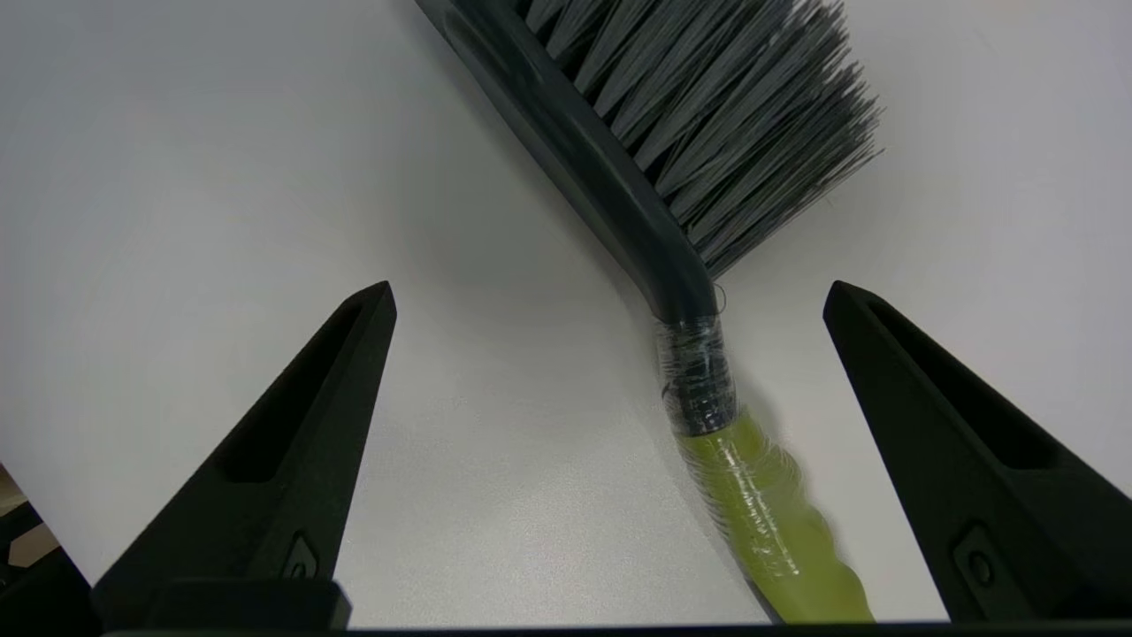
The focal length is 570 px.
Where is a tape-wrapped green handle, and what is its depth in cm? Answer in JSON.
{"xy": [745, 471], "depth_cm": 15.4}
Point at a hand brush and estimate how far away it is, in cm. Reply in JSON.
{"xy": [685, 107], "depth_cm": 13.5}
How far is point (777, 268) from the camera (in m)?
0.18
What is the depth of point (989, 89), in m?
0.18
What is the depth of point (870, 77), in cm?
17.8
